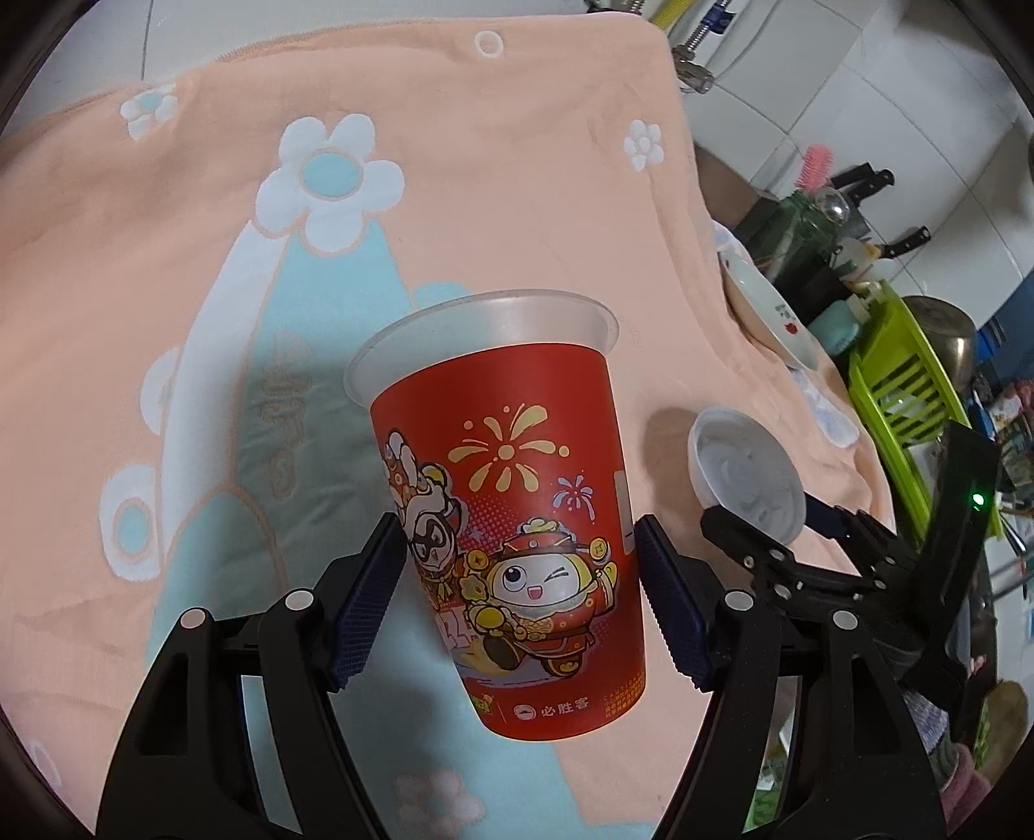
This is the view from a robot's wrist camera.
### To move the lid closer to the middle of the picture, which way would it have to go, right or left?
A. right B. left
B.

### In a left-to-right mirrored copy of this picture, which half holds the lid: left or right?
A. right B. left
B.

